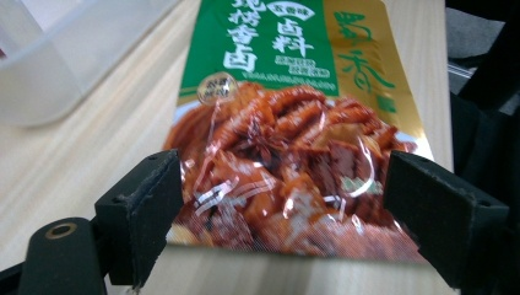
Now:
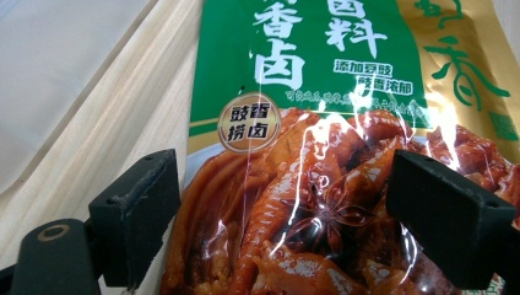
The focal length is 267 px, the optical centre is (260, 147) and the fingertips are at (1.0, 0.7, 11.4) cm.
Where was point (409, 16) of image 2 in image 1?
[333, 37]
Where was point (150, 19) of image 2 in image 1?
[158, 29]
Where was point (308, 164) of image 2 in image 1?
[252, 112]
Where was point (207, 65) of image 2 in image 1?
[195, 56]
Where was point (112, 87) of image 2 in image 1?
[130, 67]
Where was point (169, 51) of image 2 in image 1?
[170, 48]
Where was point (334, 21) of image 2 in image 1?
[279, 37]
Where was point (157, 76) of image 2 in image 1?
[161, 62]
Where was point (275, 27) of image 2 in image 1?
[239, 37]
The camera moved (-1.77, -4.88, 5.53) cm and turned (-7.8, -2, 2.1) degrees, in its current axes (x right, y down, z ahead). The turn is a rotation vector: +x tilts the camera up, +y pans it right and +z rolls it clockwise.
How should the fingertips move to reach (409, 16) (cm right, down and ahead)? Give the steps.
Match in image 1: (333, 37)
Lens distortion: small
Without the rotation = (333, 37) rotated by (7.8, 2, -2.1) degrees = (344, -13)
Shift in x = 344 − 409 = -65 px
Pixels from centre = 344 − 260 = 84 px
Depth = (focal length × move right − pixels from centre × move ahead) ÷ shift = (267 × (-1.77) − 84 × 5.53) ÷ (-65) = (-472.59 − 464.52) ÷ (-65) = -937.11 ÷ (-65) = 14.4 cm
Right of the camera = (x − centre x) × depth ÷ focal length = (409 − 260) × 14.4 ÷ 267 = 8.0 cm
Down from the camera = (y − centre y) × depth ÷ focal length = (16 − 147) × 14.4 ÷ 267 = -7.1 cm
Offset = (right, down, depth) − fingertips = (8.0, -7.1, 14.4) − (1.0, 0.7, 11.4) = (7.0, -7.8, 3.0) cm
Would the fingertips close on that exact spot? no
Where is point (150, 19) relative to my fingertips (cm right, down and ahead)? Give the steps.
Match in image 1: (158, 29)
Lens distortion: small
Without the rotation = (158, 29) rotated by (7.8, 2, -2.1) degrees = (156, -12)
Shift in y = -12 − 19 = -31 px
Pixels from centre = -12 − 147 = -159 px
Depth = (focal length × move down − pixels from centre × move ahead) ÷ shift = (267 × (-4.88) − (-159) × 5.53) ÷ (-31) = (-1302.96 − (-879.27)) ÷ (-31) = -423.69 ÷ (-31) = 13.7 cm
Right of the camera = (x − centre x) × depth ÷ focal length = (150 − 260) × 13.7 ÷ 267 = -5.6 cm
Down from the camera = (y − centre y) × depth ÷ focal length = (19 − 147) × 13.7 ÷ 267 = -6.6 cm
Offset = (right, down, depth) − fingertips = (-5.6, -6.6, 13.7) − (1.0, 0.7, 11.4) = (-6.6, -7.3, 2.3) cm
Would the fingertips close on that exact spot? no
